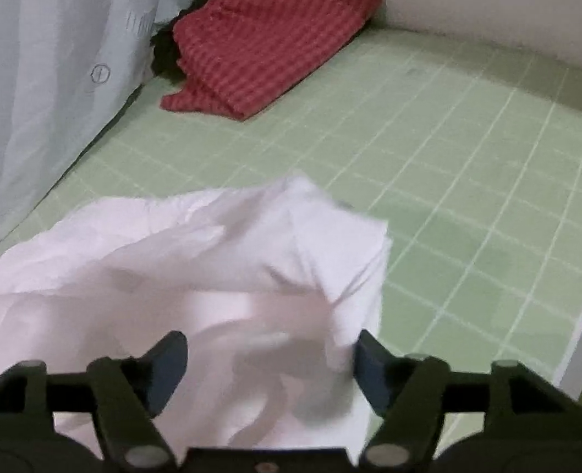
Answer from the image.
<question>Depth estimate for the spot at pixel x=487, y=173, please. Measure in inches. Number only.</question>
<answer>12.1</answer>
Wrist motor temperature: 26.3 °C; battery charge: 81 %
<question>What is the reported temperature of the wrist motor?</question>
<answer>The wrist motor temperature is 26.3 °C.</answer>
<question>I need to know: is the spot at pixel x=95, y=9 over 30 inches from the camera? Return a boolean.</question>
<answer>false</answer>
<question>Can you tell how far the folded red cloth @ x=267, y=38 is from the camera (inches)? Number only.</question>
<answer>18.7</answer>
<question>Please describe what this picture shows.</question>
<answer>The picture shows a pale, pinkish-white cloth lying on a green surface marked with a grid, with black gripper parts at the bottom edge and red and whitish fabrics in the background.</answer>
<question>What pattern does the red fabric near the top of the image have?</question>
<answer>A checked pattern</answer>
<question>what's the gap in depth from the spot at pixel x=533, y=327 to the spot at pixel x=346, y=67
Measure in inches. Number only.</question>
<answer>9.5</answer>
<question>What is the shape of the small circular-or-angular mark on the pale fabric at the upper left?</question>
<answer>Round</answer>
